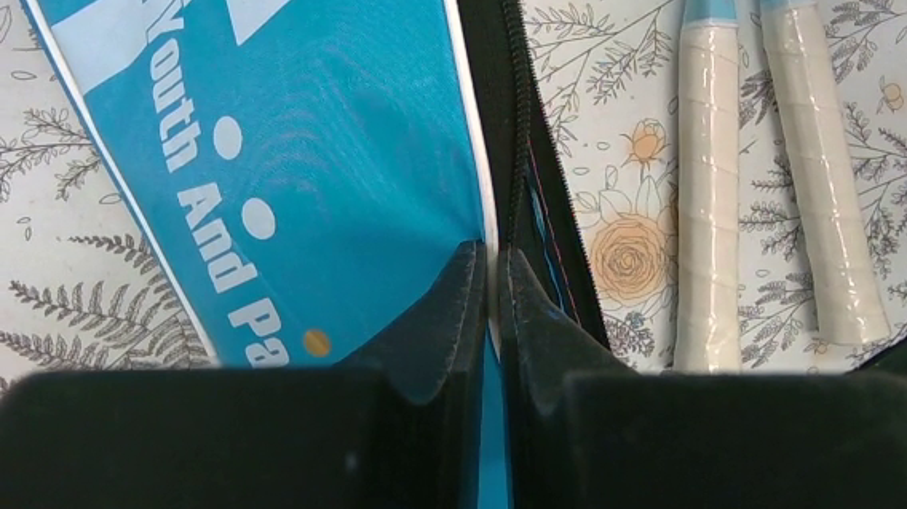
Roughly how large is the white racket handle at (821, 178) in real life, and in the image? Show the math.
True size ~ 15.7 cm
Edge pixels: (784, 7), (857, 344)
Apparent size = sqrt((857 - 784)**2 + (344 - 7)**2) = 345 px
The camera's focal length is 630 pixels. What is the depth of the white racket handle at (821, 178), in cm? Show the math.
Distance = focal length * true size / apparent size = 630 * 15.7 / 345 = 28.7 cm
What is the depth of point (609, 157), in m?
0.290
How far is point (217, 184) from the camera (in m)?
0.188
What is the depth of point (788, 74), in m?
0.286
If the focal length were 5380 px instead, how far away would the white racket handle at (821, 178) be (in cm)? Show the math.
Distance = focal length * true size / apparent size = 5380 * 15.7 / 345 = 244.8 cm
